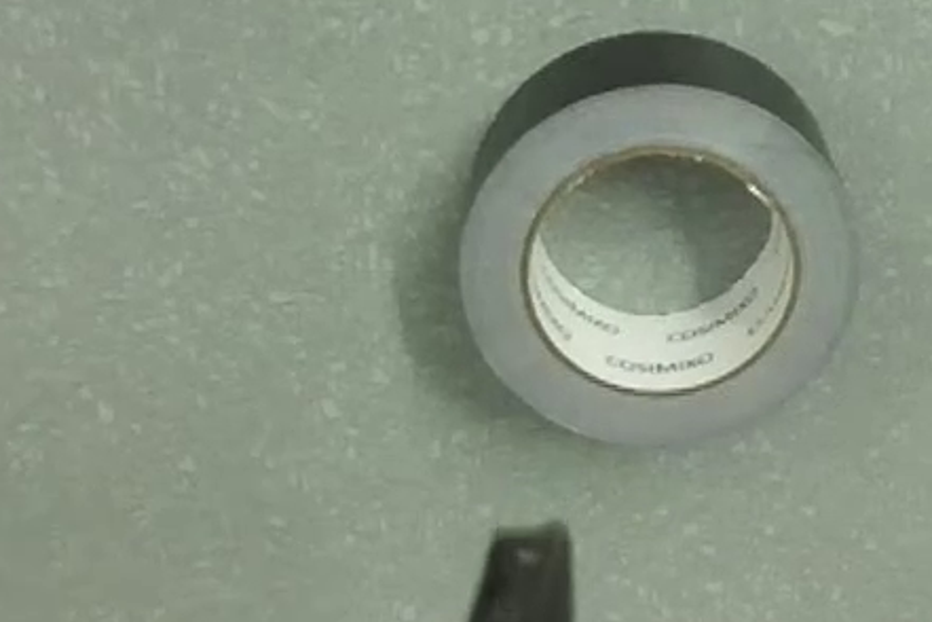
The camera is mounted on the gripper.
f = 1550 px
The tape is roughly 115 mm across.
The distance between the camera and the tape comes out to 487 mm.
